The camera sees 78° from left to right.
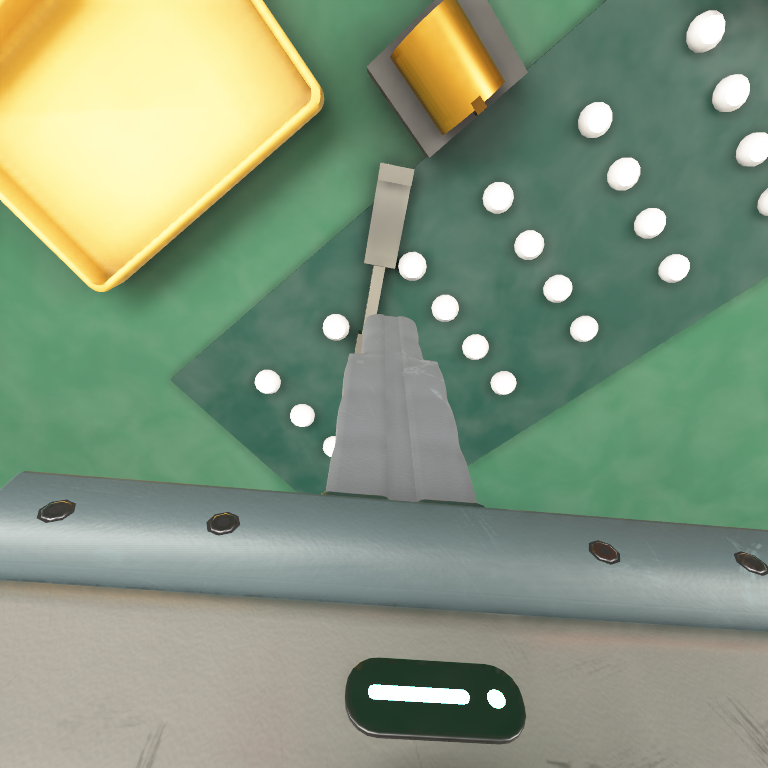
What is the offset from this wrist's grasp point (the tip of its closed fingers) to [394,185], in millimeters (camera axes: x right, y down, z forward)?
(5, -112, 104)

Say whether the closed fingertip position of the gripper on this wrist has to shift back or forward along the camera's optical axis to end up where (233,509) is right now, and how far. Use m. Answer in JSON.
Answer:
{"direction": "back", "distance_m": 0.134}

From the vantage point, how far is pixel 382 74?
27.2 cm

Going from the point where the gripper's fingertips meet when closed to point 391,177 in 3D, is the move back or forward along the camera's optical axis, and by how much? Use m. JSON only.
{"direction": "forward", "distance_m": 0.098}

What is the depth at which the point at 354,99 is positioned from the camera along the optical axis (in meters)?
0.30

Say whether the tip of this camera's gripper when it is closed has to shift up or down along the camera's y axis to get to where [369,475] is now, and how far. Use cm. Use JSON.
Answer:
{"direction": "down", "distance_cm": 3.8}

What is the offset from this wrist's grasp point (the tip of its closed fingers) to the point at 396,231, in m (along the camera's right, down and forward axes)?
(0.007, -0.086, 0.117)

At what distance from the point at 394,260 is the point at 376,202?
4.0 cm

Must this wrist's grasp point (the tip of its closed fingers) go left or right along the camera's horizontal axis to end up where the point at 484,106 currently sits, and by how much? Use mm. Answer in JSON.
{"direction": "right", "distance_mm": 53}

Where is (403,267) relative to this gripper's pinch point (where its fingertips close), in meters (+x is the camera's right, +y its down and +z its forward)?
(0.012, -0.063, 0.126)

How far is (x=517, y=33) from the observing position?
0.933 feet

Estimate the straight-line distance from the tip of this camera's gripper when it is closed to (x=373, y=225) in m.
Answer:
0.15

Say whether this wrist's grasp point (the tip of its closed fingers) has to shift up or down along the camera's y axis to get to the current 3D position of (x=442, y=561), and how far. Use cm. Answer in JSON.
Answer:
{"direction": "down", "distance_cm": 4.4}

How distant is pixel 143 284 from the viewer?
1.145 feet

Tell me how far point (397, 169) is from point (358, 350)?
128mm

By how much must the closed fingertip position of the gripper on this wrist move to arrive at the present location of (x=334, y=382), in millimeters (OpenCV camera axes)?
(-41, 17, 174)

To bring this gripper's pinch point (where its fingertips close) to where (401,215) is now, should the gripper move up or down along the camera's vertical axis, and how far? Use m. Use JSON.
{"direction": "up", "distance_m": 0.095}

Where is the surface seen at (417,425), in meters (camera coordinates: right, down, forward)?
(0.009, 0.011, 0.122)

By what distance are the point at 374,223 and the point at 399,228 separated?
17mm

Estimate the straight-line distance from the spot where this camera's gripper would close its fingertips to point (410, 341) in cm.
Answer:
3.3
